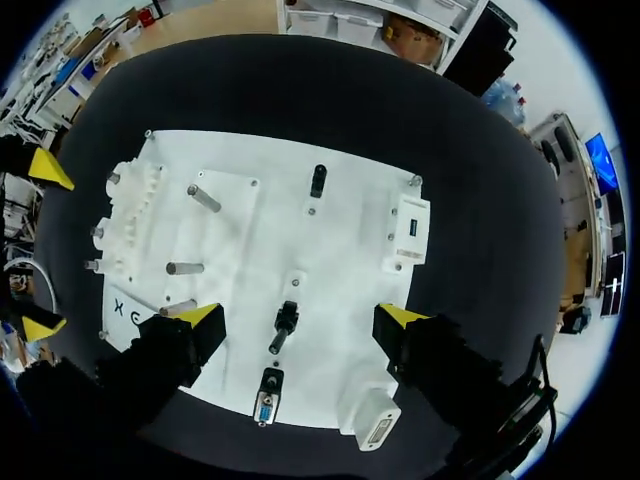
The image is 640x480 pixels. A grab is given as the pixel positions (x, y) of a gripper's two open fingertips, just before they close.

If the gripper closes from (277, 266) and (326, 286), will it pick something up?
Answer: No

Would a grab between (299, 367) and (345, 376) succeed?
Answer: No

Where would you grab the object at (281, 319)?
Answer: [[261, 315], [310, 331]]

